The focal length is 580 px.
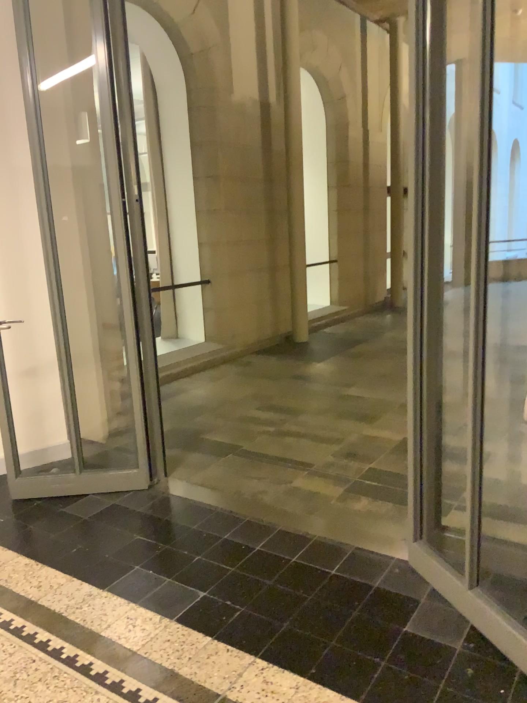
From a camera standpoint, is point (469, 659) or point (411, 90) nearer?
point (469, 659)

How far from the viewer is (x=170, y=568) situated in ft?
8.66

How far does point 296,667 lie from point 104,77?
2.85 metres

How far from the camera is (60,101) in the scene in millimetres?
3807

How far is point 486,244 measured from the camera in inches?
75.7

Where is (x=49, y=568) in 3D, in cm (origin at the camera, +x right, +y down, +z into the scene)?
(-98, 104, 269)

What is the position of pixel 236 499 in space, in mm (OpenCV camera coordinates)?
(-148, 876, 3277)

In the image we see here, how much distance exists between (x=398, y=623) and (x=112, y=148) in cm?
261

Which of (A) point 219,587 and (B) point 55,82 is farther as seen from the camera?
(B) point 55,82

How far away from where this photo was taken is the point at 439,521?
2.63 m

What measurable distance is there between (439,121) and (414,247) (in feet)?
1.64

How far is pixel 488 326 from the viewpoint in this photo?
1.98 meters

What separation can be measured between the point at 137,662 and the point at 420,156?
7.09ft

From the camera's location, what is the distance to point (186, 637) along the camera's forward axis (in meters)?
2.19

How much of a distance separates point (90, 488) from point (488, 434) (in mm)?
2335

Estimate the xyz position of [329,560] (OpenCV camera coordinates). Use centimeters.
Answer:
(30, 97, 262)

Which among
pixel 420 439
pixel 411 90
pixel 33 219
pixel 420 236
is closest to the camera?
pixel 411 90

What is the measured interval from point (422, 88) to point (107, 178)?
1695mm

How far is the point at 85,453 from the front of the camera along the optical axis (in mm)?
3889

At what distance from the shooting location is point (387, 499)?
10.5ft

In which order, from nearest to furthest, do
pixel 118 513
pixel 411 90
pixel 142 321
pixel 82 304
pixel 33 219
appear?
1. pixel 411 90
2. pixel 118 513
3. pixel 142 321
4. pixel 33 219
5. pixel 82 304

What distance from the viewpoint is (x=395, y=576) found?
2.47 metres
